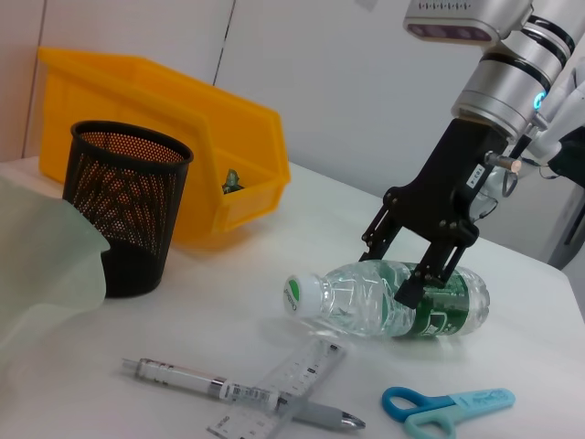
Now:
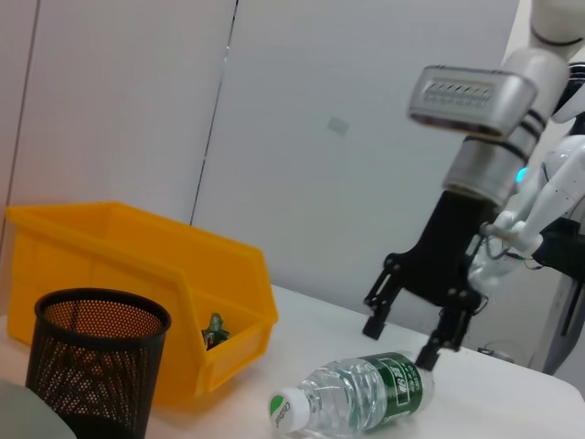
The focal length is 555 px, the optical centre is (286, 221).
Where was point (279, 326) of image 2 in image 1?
[290, 195]
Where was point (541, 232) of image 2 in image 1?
[560, 140]
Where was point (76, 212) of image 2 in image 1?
[103, 61]
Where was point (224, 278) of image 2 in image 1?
[242, 138]
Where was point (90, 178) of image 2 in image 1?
[116, 32]
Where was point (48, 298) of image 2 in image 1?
[82, 125]
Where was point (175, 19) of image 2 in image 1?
out of view
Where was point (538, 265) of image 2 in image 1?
[553, 174]
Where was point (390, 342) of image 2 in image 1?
hidden
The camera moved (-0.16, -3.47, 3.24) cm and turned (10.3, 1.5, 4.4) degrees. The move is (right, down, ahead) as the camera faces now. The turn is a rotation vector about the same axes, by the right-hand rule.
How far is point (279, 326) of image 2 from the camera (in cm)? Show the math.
In image 1: (290, 195)
Lens distortion: small
Corrected for the turn = (290, 195) rotated by (-10.3, -1.5, -4.4) degrees = (277, 295)
Parallax in y = 295 − 326 = -31 px
Pixels from centre = 295 − 221 = 74 px
Depth = (focal length × move down − pixels from centre × move ahead) / parallax = (555 × (-3.47) − 74 × 3.24) / (-31) = (-1925.85 − 239.76) / (-31) = -2165.61 / (-31) = 69.9 cm
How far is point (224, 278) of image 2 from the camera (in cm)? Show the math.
In image 1: (242, 138)
Lens distortion: small
Corrected for the turn = (242, 138) rotated by (-10.3, -1.5, -4.4) degrees = (225, 242)
Parallax in y = 242 − 278 = -36 px
Pixels from centre = 242 − 221 = 21 px
Depth = (focal length × move down − pixels from centre × move ahead) / parallax = (555 × (-3.47) − 21 × 3.24) / (-36) = (-1925.85 − 68.04) / (-36) = -1993.89 / (-36) = 55.4 cm
